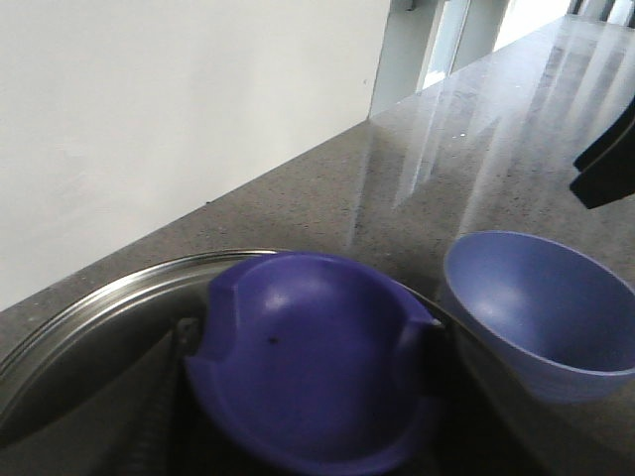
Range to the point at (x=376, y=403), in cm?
about 10.8 cm
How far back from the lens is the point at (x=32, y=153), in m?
about 0.323 m
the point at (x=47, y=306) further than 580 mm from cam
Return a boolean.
false
